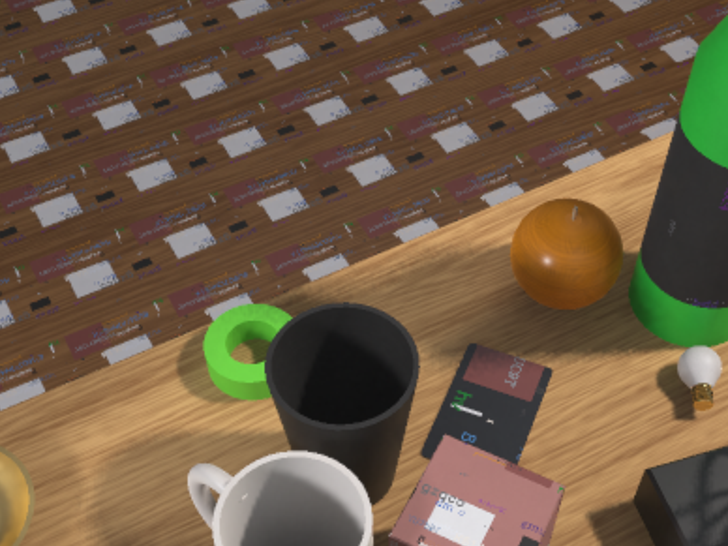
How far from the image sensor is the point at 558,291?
64.9 cm

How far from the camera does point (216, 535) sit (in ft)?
1.57

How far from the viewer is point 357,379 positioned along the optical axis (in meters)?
0.59

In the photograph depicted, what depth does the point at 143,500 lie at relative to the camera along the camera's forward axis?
1.991 ft

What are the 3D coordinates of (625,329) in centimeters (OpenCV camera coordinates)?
(16.3, 3.5, 67.5)

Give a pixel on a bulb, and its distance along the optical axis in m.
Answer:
(700, 374), 0.628 m

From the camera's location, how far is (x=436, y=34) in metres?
2.29

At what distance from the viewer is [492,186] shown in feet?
6.61

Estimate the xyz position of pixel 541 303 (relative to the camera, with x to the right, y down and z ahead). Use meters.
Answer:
(0.109, 0.018, 0.669)

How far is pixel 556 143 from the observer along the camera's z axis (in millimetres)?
2084

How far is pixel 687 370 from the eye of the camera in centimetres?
63.3

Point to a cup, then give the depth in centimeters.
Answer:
(346,385), 59.9 centimeters
